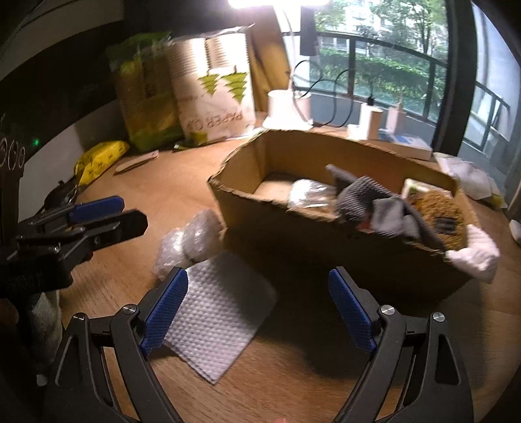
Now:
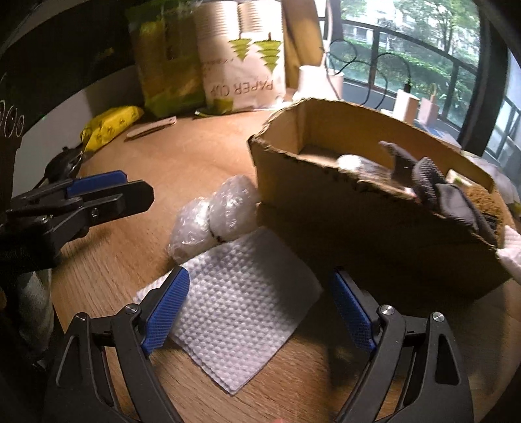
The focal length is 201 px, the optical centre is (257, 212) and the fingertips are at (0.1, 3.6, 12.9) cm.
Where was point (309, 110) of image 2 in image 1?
[268, 142]
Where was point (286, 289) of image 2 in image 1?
[248, 297]
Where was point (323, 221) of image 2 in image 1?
[275, 242]
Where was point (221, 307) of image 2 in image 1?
[199, 313]
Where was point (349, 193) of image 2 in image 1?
[288, 219]
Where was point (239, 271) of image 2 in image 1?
[210, 284]
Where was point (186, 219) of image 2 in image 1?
[166, 246]
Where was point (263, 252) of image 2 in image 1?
[228, 269]
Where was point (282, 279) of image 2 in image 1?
[244, 289]
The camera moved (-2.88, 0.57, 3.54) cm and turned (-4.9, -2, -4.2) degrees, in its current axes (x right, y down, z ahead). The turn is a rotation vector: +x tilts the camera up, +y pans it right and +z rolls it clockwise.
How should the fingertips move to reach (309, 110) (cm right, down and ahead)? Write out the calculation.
In image 1: (268, 142)
Lens distortion: too large to triangulate
Depth: about 20.1 cm
Right of the camera: about 5.9 cm
Down from the camera: about -11.5 cm
From the fingertips = (right, down, depth) - fingertips = (5.9, -11.5, 20.1) - (0.1, 3.6, 12.9) = (5.8, -15.1, 7.2) cm
Would the fingertips close on that exact spot? no
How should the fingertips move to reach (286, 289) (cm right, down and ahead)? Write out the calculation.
In image 1: (248, 297)
Lens distortion: too large to triangulate
Depth: about 12.3 cm
Right of the camera: about 1.9 cm
Down from the camera: about 5.0 cm
From the fingertips = (right, down, depth) - fingertips = (1.9, 5.0, 12.3) - (0.1, 3.6, 12.9) = (1.8, 1.4, -0.6) cm
Would the fingertips close on that exact spot? maybe
